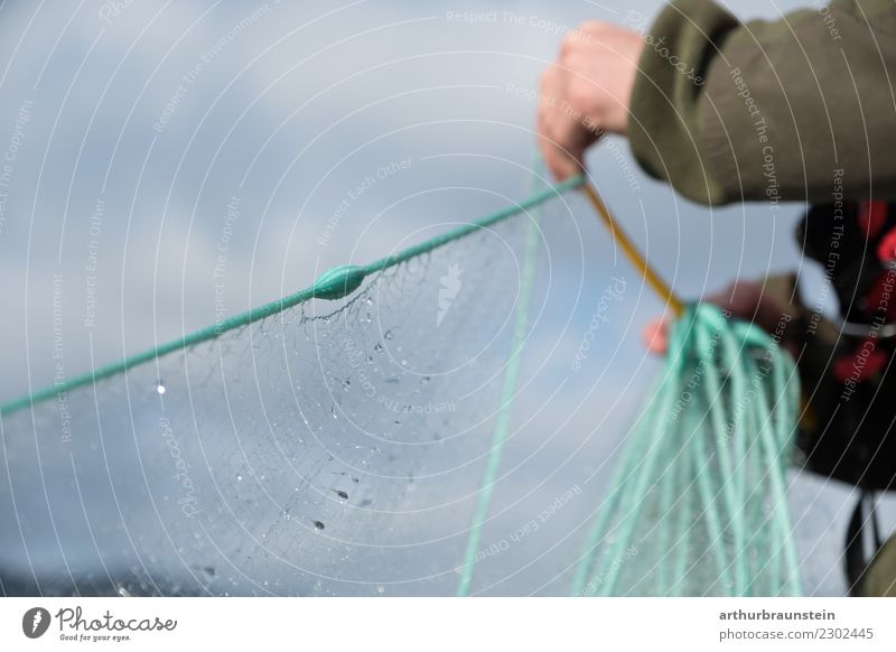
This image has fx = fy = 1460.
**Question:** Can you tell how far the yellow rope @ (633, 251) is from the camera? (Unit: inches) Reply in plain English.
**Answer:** The camera sees the yellow rope @ (633, 251) at a depth of 42.6 inches.

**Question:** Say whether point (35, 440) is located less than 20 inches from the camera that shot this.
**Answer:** No.

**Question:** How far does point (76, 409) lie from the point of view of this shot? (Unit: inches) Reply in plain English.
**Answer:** The z-distance from the camera to point (76, 409) is 39.9 inches.

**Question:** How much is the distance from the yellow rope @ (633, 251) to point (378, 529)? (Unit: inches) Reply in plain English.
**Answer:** Measured point to point, the yellow rope @ (633, 251) and point (378, 529) are 11.0 inches apart.

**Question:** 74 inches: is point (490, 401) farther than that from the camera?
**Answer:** No.

